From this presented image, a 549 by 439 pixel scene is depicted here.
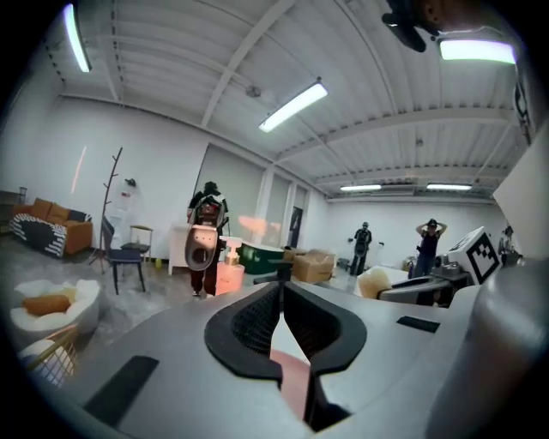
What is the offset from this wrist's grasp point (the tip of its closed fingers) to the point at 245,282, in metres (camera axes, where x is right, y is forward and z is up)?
(-0.573, 1.972, -1.055)

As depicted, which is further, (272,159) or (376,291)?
(272,159)

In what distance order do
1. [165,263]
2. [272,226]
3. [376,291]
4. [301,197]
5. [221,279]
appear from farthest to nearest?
[301,197], [272,226], [165,263], [221,279], [376,291]

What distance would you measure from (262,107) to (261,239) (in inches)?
111.61

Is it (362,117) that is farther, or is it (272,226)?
(272,226)

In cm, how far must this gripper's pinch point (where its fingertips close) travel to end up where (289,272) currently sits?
39.2

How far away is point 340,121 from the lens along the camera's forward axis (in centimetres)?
175.2

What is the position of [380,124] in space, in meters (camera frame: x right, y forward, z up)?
(1.531, 1.401, 1.413)

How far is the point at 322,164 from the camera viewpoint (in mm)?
3295

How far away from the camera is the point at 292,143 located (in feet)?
8.756

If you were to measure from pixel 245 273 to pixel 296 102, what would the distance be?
9.598ft

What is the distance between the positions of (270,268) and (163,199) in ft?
8.309

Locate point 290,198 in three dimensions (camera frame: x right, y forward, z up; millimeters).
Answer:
(366, 3984, 619)

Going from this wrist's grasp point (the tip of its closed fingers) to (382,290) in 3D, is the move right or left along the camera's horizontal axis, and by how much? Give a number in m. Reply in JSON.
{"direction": "right", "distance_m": 0.146}

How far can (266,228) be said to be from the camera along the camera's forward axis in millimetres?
3466

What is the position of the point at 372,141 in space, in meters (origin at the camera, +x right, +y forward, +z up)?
(1.795, 1.949, 1.481)

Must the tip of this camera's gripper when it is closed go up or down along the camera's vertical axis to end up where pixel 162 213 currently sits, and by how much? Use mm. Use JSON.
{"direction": "up", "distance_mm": 134}

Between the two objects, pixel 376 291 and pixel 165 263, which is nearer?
pixel 376 291

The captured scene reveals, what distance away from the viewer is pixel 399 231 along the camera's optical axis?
128.91 inches

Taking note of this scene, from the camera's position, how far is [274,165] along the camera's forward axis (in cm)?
346.0

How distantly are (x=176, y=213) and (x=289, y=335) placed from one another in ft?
8.631

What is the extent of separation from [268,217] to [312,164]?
191.0 centimetres

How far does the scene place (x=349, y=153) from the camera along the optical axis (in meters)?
2.525

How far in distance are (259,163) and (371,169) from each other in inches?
116.27

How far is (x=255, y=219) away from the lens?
3.295m

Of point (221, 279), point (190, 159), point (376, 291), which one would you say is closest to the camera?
point (376, 291)

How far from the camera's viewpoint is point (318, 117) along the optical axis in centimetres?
177.8
